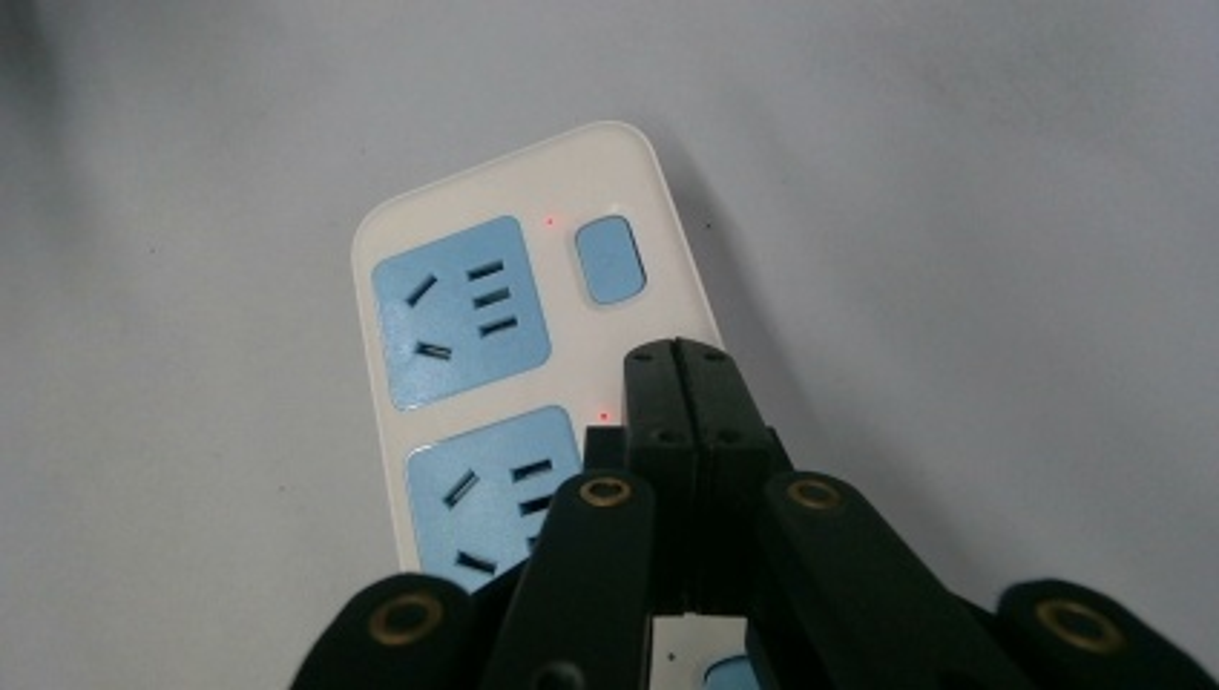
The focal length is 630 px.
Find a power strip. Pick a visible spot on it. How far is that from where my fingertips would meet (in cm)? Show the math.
Where the fingertips would meet: at (658, 381), depth: about 11.2 cm
Power strip: at (527, 274), depth: about 12.6 cm
Forward = object depth - fingertip depth = 12.6 - 11.2 = 1.4 cm
Right of the fingertips: about -2.5 cm
Down from the fingertips: about -2.1 cm
Distance = sqrt(forward^2 + right^2 + down^2) = sqrt(1.4^2 + (-2.5)^2 + (-2.1)^2) = 3.6 cm
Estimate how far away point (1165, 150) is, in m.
0.133
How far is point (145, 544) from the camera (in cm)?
16.3
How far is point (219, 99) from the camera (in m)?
0.200
